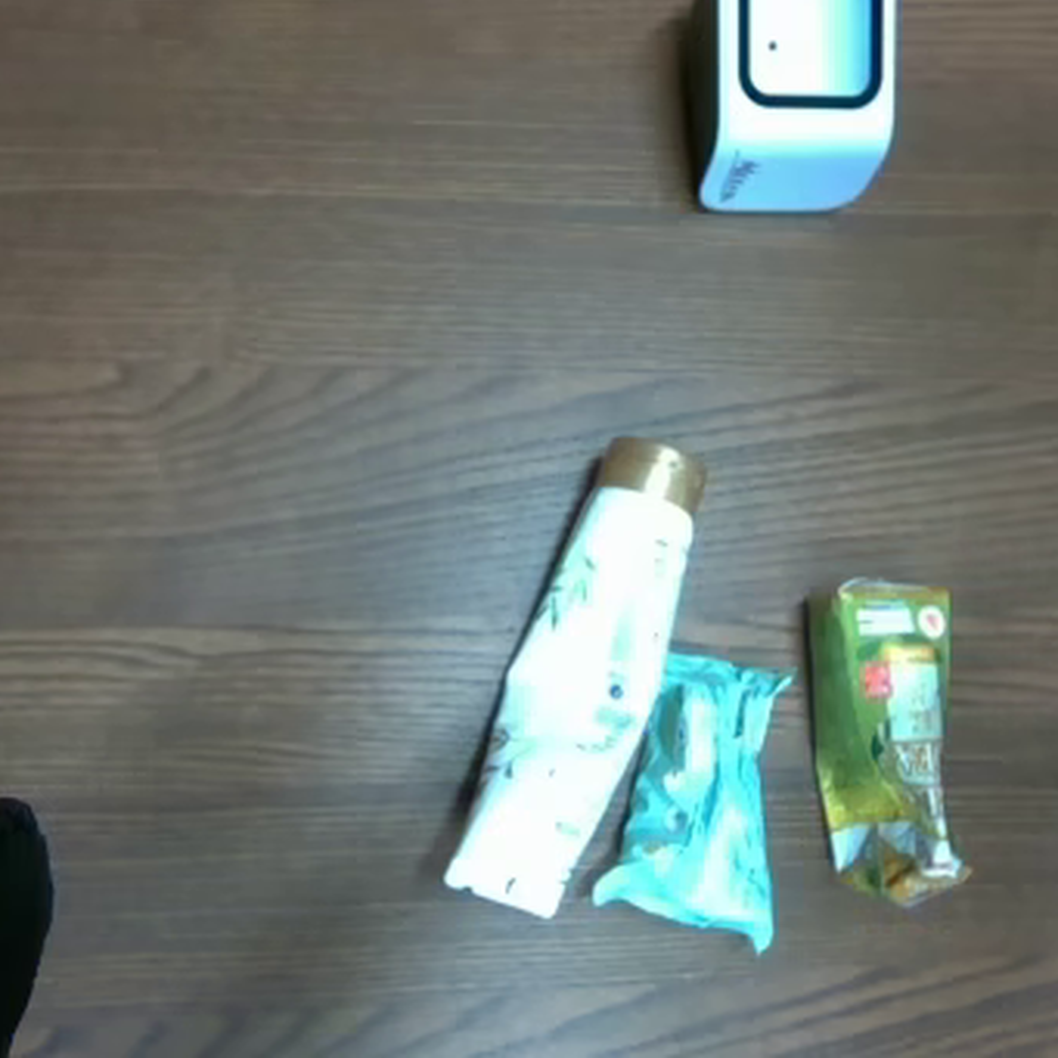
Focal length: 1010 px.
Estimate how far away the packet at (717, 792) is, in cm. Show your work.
Real span ≈ 11.2 cm
Edges: (681, 919), (753, 671)
Apparent span = sqrt((753 - 681)^2 + (919 - 671)^2) = 258 px
Depth = focal length * real span / apparent span = 1010 * 11.2 / 258 = 43.8 cm
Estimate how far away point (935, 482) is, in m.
0.518
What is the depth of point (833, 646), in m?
0.454
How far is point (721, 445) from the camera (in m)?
0.504
